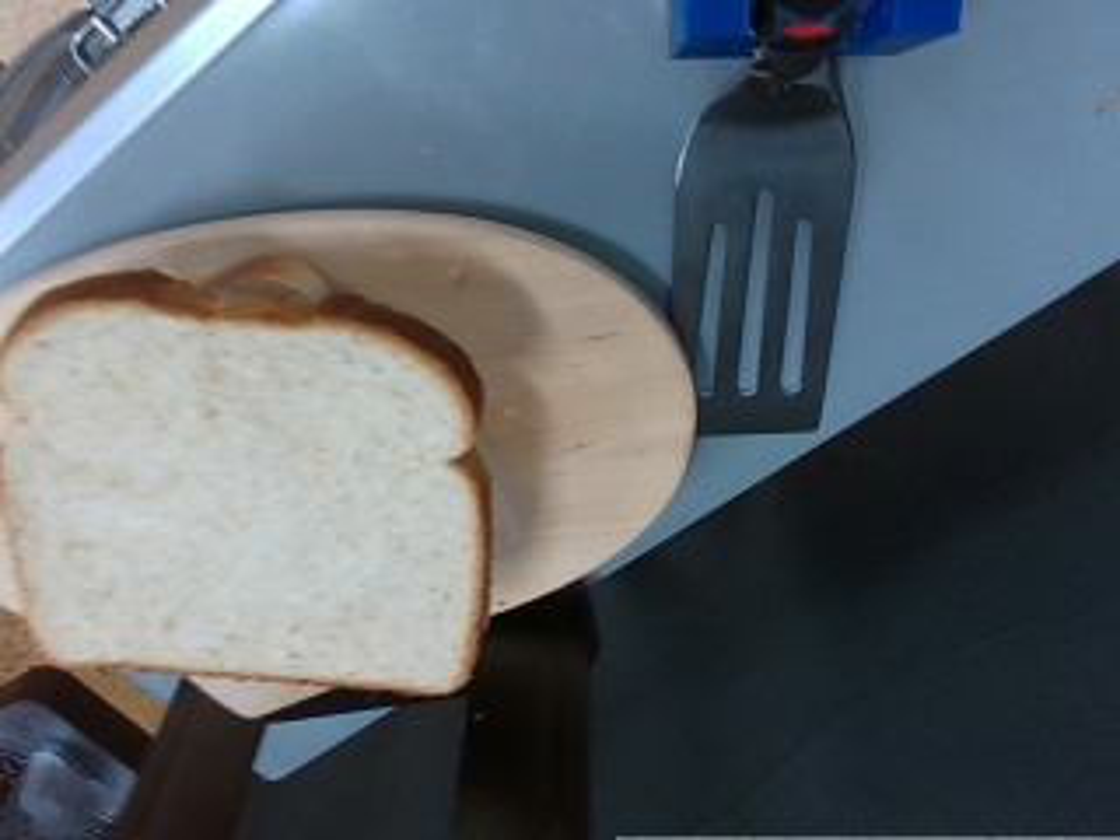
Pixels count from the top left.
Jaw opening for the slotted metal spatula? Round it. Around 0.04 m, I'd say.
